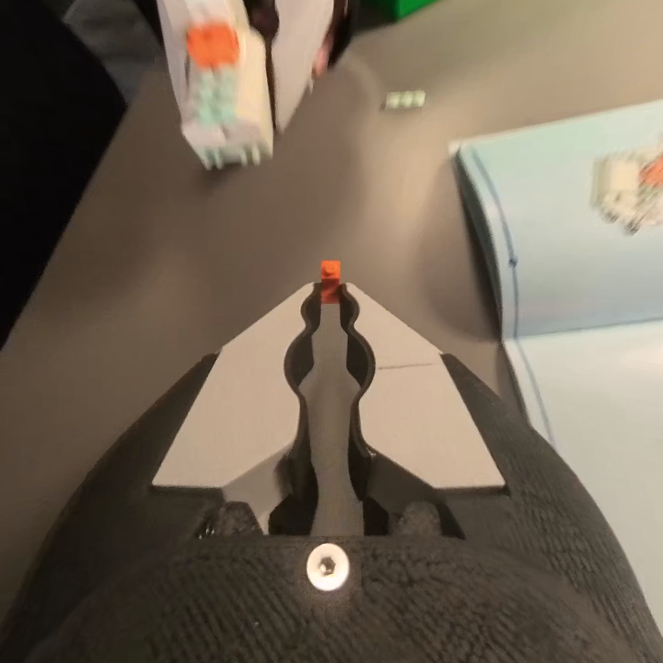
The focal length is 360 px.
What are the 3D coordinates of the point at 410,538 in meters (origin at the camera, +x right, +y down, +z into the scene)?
(0.012, 0.031, 0.054)

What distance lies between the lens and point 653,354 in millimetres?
146

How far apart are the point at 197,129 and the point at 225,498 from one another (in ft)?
0.442

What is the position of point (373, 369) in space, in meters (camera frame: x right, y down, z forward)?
(0.010, 0.010, 0.091)

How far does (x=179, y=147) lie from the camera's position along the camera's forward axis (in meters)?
0.256

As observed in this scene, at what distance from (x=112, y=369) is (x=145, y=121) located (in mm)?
205

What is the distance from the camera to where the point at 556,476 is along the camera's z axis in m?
0.067

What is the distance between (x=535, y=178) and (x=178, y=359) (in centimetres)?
19.7

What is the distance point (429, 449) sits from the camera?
0.235 ft

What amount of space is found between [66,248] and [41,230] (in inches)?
1.25

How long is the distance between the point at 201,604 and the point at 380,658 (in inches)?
0.91

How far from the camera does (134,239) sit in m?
0.229

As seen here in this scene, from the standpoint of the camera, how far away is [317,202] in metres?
0.211

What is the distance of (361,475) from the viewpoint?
7.6cm

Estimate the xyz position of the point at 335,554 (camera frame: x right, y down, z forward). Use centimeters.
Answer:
(0.1, 3.2, 5.3)

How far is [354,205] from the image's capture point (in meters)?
0.205

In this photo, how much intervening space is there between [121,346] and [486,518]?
7.92 inches

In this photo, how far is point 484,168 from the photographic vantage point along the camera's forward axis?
0.579 ft
